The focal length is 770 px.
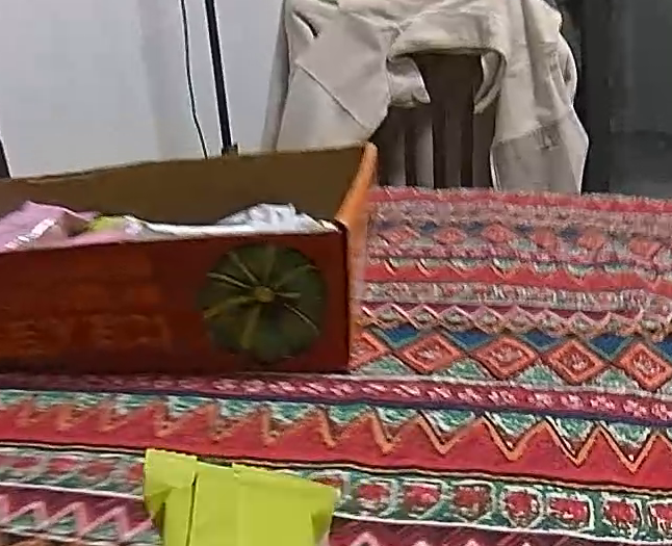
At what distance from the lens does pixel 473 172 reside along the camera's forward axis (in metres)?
1.307

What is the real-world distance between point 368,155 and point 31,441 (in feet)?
0.897

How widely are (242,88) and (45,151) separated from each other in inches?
21.87

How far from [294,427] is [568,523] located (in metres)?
0.118

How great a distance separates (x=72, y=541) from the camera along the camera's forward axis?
0.238 meters

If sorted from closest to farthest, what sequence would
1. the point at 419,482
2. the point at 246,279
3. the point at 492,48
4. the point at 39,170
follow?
the point at 419,482
the point at 246,279
the point at 492,48
the point at 39,170

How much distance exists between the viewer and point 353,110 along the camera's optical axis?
4.240 feet

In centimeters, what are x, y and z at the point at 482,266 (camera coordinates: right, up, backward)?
(9.2, 0.6, -48.7)

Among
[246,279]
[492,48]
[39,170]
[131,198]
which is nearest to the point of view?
[246,279]

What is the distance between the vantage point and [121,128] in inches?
73.04

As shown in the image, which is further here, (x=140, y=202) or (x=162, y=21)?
(x=162, y=21)

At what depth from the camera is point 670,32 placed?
7.440 ft

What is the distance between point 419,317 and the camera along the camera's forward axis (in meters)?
0.408

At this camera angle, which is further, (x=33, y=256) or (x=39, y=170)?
(x=39, y=170)

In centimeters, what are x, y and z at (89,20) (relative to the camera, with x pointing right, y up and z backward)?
(-54.8, 61.8, -169.9)

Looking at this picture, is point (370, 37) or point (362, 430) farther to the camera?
point (370, 37)

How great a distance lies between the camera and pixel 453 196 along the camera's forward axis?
661mm

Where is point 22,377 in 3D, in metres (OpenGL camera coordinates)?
(-0.158, -0.049, -0.367)

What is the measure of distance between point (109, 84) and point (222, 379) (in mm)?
1604

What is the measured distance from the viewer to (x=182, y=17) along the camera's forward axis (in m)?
1.943

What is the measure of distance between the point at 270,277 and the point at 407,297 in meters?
0.121

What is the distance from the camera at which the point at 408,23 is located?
4.117 feet

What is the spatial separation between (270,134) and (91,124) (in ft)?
1.845
